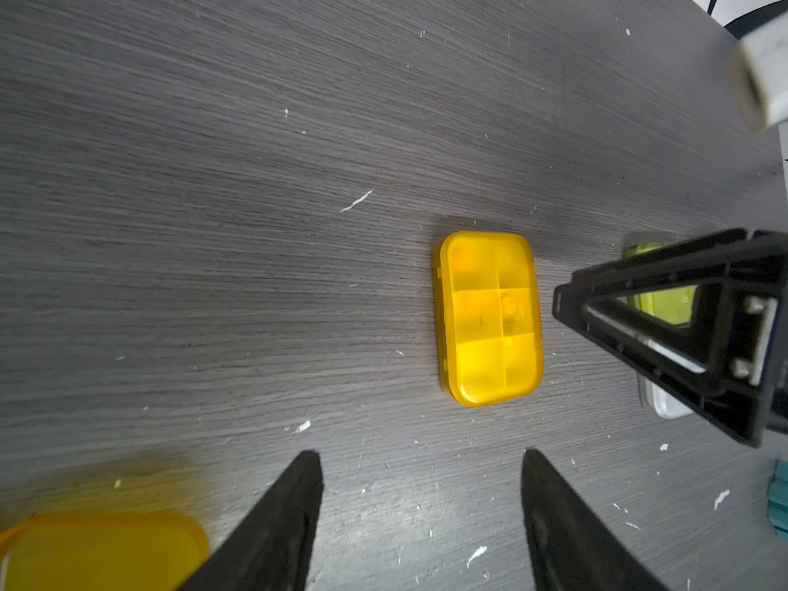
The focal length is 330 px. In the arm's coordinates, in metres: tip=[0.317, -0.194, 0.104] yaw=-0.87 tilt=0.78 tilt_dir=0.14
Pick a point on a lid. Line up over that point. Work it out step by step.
Lid: at (488, 290)
Spot straight below the gripper: (333, 414)
Error right in the image ≈ 0.086 m
Error up in the image ≈ 0.065 m
Image right, in the arm's axes = (cos(yaw), sin(yaw)) = (cos(-0.87), sin(-0.87)) = (0.645, -0.764)
Image up, in the arm's axes = (-sin(yaw), cos(yaw)) = (0.764, 0.645)
Move = error right × image right + error up × image up = 0.086 × (0.645, -0.764) + 0.065 × (0.764, 0.645) = (0.105, -0.024) m
Goal = tip + move = (0.317, -0.194) + (0.105, -0.024) = (0.422, -0.218) m
Length of the move = √(0.105² + (-0.024)²) = 0.108 m
Lined up already (within 0.02 m)? 0.108 ≥ 0.02, so no
